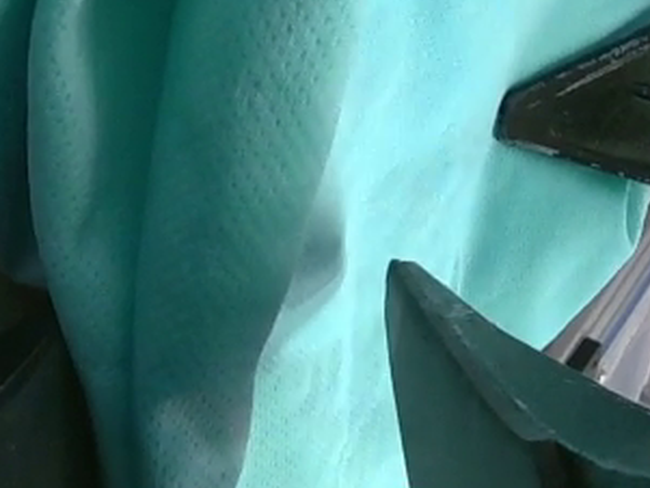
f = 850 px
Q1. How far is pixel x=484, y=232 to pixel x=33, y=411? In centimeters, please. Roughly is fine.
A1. about 15 cm

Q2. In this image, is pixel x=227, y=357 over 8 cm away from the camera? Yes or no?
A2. yes

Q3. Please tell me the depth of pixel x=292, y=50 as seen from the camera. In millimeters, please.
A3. about 96 mm

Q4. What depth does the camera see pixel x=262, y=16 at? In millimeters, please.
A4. about 94 mm

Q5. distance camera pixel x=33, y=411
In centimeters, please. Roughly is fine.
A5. about 9 cm

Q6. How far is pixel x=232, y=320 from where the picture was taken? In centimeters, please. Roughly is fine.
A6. about 11 cm

